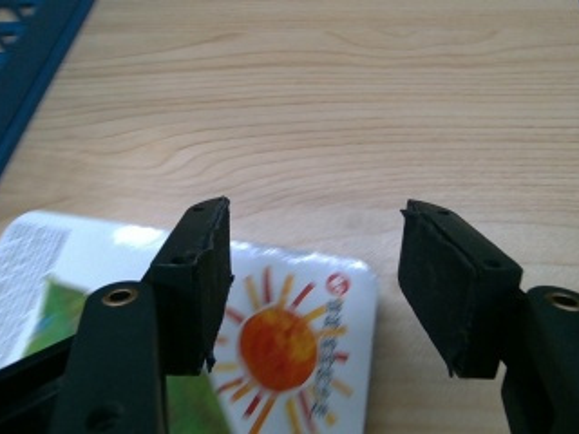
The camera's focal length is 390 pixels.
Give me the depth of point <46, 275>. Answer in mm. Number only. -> 138
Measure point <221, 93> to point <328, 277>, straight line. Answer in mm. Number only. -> 108
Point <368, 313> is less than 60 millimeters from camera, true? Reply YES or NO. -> NO
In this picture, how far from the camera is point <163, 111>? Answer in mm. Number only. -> 171
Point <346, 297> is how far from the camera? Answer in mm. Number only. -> 101
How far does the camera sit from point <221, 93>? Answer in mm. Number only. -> 174
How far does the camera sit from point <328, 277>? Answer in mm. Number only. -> 103
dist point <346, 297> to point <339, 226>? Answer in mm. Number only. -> 42
